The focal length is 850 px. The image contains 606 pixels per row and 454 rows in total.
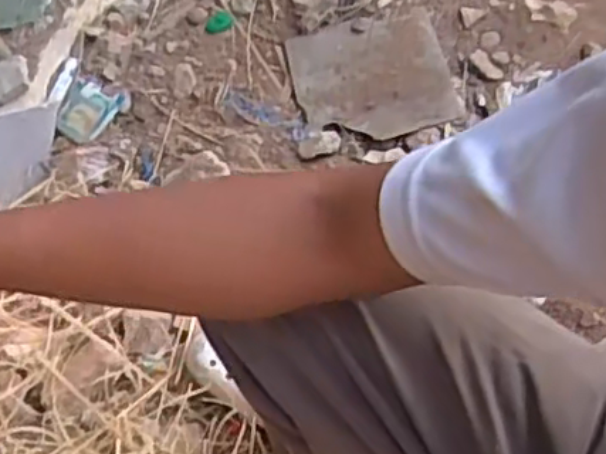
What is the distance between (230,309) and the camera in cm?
47.0

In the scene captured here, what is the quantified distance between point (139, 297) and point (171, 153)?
2.216 ft

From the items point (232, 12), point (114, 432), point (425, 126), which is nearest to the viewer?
point (114, 432)

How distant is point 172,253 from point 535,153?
0.679 ft

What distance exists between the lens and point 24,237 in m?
0.470

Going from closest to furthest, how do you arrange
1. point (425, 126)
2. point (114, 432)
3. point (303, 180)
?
point (303, 180)
point (114, 432)
point (425, 126)

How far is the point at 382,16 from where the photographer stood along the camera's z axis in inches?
48.01

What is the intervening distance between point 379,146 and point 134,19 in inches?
16.82

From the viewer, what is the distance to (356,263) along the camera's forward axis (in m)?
0.445

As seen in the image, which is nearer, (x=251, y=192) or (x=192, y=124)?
(x=251, y=192)

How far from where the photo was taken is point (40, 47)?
122.4 cm

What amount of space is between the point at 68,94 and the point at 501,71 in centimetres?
60.4

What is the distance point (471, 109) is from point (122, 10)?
1.761 ft

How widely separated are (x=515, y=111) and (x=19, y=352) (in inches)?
30.28

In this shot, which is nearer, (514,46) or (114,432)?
(114,432)

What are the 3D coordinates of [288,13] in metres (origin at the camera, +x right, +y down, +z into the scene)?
(-0.021, -0.315, 1.239)

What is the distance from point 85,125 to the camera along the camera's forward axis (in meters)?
1.173

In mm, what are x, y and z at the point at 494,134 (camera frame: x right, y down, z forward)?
(85, -41, 373)

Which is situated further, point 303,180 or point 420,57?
point 420,57

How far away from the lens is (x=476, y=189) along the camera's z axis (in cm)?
36.7

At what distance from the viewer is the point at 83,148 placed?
3.798 ft

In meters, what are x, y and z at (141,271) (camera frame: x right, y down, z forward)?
(-0.088, 0.024, 0.470)

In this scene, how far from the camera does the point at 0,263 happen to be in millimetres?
476
